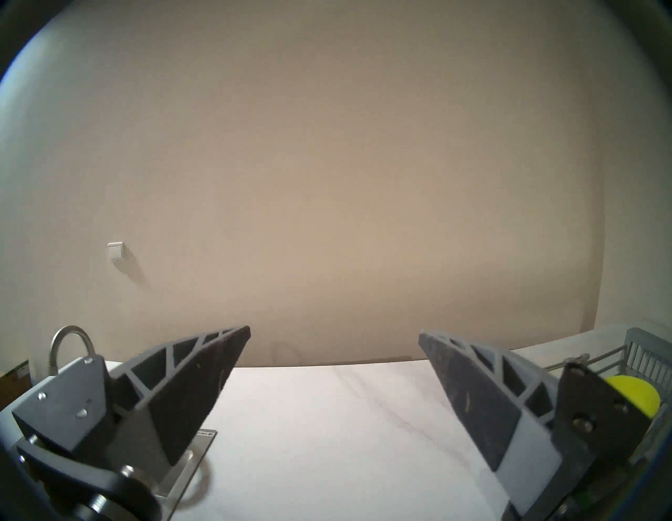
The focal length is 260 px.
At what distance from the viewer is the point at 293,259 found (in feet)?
3.242

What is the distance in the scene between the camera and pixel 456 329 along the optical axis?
1.044m

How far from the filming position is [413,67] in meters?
0.853

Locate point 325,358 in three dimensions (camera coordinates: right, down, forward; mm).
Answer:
(-38, 419, 1068)

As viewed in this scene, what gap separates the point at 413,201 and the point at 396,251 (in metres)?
0.201

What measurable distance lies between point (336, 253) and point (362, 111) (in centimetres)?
52.8

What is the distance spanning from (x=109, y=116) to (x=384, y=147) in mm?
1152

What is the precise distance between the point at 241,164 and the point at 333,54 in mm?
525

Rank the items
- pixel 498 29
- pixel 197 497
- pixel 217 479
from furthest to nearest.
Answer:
pixel 498 29 → pixel 217 479 → pixel 197 497

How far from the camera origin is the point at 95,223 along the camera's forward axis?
3.130 feet

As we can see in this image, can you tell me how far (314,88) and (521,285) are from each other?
1143mm

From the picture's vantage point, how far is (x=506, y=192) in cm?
94.9

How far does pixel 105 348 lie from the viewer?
105.7 centimetres

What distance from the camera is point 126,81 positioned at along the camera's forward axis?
0.841m

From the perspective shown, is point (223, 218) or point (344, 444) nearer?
point (344, 444)

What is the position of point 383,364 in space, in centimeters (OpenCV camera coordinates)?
(15.6, 32.9, 78.5)

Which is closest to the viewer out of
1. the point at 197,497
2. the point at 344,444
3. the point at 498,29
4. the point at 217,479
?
the point at 197,497

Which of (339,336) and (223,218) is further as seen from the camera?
(339,336)

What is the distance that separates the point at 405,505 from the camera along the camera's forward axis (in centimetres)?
34.6

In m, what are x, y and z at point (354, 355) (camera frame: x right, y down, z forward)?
(0.087, 0.407, 1.065)

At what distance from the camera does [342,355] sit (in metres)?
1.065

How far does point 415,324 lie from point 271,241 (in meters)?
0.673

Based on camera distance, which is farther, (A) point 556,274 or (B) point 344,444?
(A) point 556,274
